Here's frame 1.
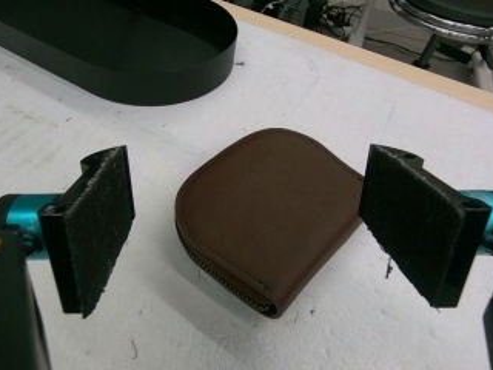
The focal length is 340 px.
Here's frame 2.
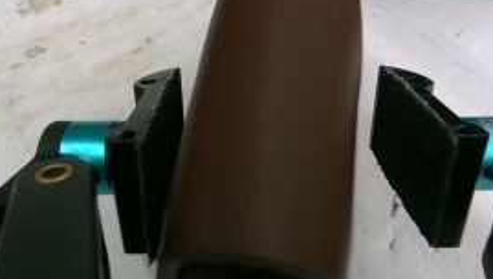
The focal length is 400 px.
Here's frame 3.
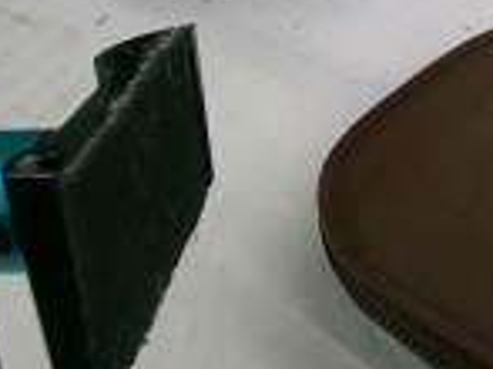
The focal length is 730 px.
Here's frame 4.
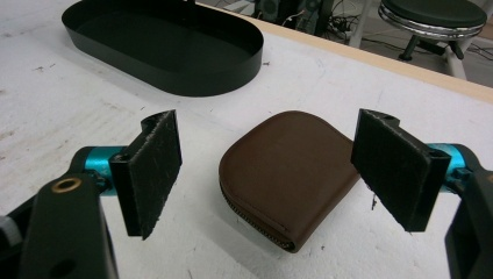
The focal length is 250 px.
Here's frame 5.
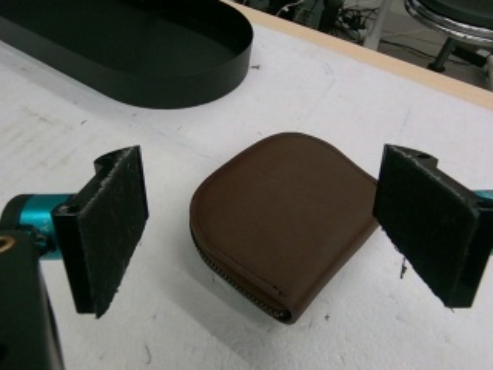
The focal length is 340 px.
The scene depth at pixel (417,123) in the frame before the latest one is 25.7 cm.
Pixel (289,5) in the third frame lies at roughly 26.9 cm from the camera.
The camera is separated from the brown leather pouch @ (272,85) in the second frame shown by 8.1 cm.
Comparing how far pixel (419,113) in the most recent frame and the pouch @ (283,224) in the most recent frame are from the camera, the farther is pixel (419,113) in the most recent frame.
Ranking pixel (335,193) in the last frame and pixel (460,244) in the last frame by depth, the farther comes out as pixel (335,193) in the last frame.
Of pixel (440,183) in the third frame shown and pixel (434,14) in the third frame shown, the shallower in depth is pixel (440,183) in the third frame shown.
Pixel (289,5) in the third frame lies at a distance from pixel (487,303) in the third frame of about 15.1 cm.
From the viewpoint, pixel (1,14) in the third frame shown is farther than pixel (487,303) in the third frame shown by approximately 13.0 cm.
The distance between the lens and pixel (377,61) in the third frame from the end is 24.5 cm.
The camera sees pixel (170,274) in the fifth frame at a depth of 17.7 cm.
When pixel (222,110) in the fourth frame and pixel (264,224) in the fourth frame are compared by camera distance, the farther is pixel (222,110) in the fourth frame.
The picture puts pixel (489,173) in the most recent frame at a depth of 25.3 cm.
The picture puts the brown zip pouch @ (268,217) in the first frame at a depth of 17.4 cm.
